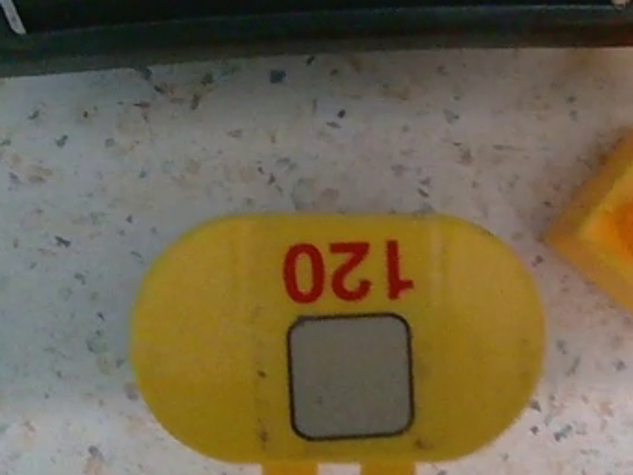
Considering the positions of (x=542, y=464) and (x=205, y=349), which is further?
(x=542, y=464)

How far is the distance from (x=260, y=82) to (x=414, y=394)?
69mm

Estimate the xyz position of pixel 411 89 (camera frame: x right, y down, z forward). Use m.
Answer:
(0.019, -0.029, 0.141)

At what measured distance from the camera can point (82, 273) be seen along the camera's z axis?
0.466 ft

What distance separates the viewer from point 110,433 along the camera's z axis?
0.141m

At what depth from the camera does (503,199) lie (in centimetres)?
14.0

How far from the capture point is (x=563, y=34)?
111 millimetres

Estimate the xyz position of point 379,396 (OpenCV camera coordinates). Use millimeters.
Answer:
(10, 24, 108)

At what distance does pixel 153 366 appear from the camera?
0.360 ft

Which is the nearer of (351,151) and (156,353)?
(156,353)

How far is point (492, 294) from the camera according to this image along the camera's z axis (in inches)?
4.25

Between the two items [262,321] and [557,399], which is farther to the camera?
[557,399]

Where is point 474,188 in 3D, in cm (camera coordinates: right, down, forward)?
(3.1, -1.0, 14.0)

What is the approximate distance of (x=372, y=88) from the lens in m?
0.142

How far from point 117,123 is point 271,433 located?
0.069 m

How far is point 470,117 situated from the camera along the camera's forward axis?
0.462 ft

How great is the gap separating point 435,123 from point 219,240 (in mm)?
54

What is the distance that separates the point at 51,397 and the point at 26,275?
24 millimetres

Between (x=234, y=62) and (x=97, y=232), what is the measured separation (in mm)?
42

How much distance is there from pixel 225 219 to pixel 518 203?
0.061 metres

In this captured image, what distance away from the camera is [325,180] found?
5.57 inches
